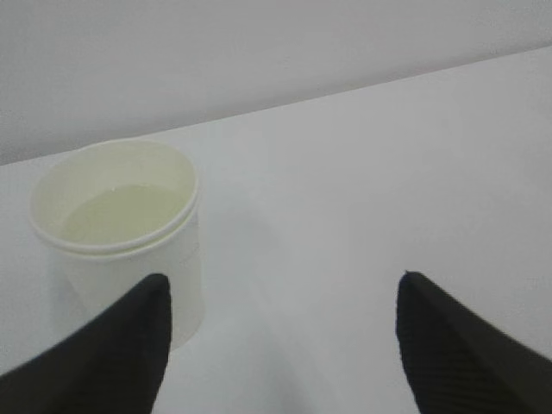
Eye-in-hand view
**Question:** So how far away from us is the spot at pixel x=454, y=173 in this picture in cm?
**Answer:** Somewhere near 32.8 cm.

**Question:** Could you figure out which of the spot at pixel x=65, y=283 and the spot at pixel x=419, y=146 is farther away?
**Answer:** Probably the spot at pixel x=419, y=146.

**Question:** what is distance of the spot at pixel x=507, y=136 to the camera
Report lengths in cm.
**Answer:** 37.5 cm or so.

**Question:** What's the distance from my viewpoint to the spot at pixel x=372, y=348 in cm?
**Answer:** Looks like 20.8 cm.

